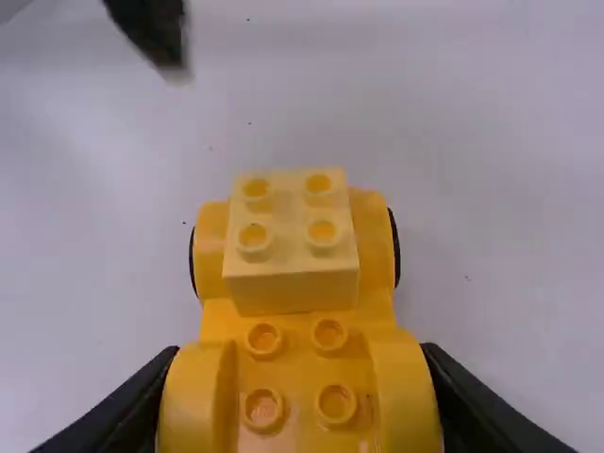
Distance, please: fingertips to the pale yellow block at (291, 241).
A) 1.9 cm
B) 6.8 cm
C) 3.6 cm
C

